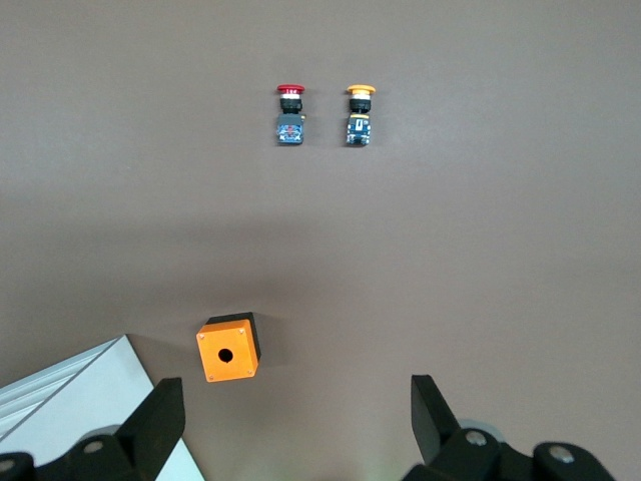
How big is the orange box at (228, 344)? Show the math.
Actual size ≈ 9.6 cm
Edges: (224, 315), (233, 378)
Size in pixels = √((233 - 224)² + (378 - 315)²) = 64 px
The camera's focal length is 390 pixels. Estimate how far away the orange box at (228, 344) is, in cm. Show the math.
Depth = focal length · actual size / size in pixels = 390 · 9.6 / 64 = 58.5 cm
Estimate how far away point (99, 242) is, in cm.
59.5
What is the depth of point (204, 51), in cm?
54.0
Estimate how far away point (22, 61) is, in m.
0.547
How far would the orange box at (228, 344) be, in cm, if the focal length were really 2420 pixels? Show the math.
Depth = focal length · actual size / size in pixels = 2420 · 9.6 / 64 = 363.0 cm
